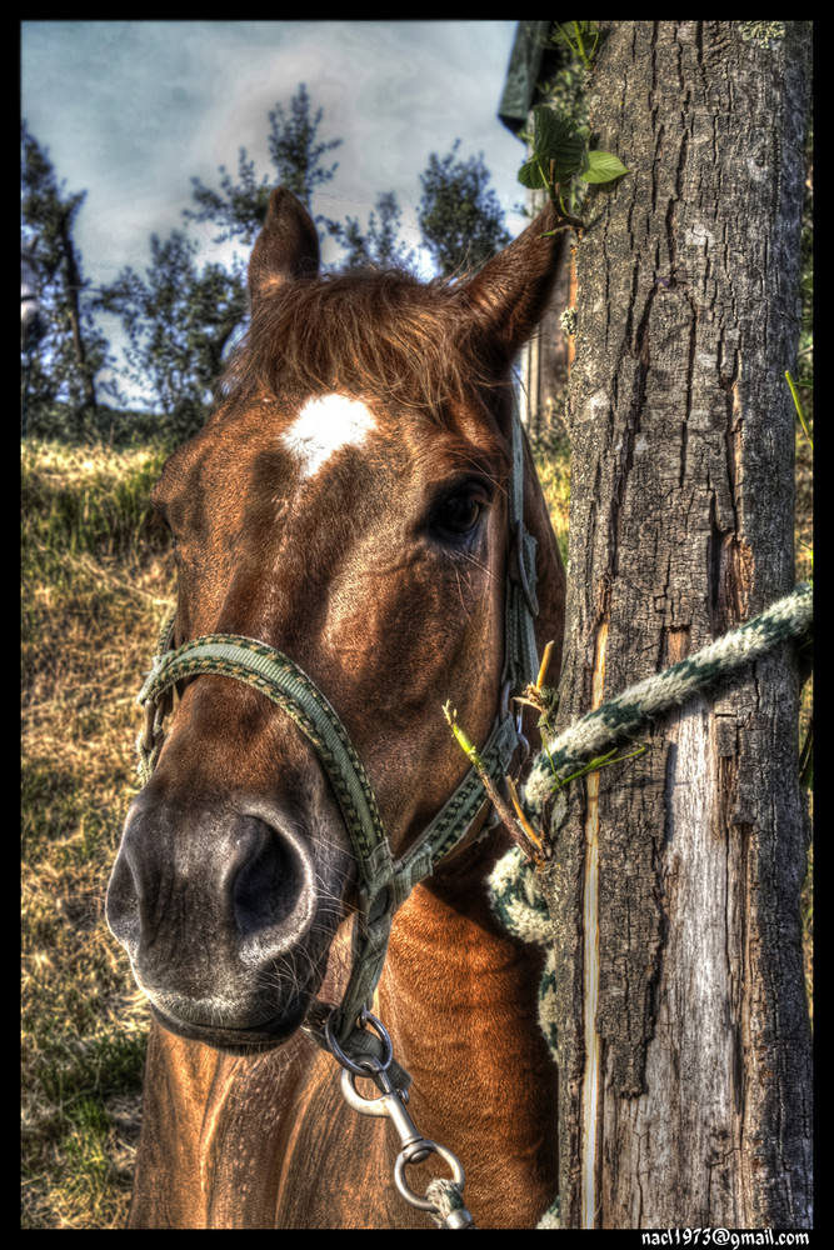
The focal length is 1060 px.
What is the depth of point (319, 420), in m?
0.80
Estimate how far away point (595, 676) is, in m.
0.66
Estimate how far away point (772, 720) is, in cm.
62.4
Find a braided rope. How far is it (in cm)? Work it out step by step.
Position in the image: (592, 740)
Endpoints: (537, 1225), (802, 585)
Size in the image = √((802 − 537)² + (1225 − 585)²) = 693 px
Actual size ≈ 41.2 cm
Depth = focal length × actual size / size in the image = 1060 × 41.2 / 693 = 63.0 cm
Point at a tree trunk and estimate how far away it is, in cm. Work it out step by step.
Position in the image: (658, 599)
Endpoints: (675, 1220), (693, 21)
Size in the image = √((693 − 675)² + (1220 − 21)²) = 1199 px
Actual size ≈ 72.3 cm
Depth = focal length × actual size / size in the image = 1060 × 72.3 / 1199 = 63.9 cm
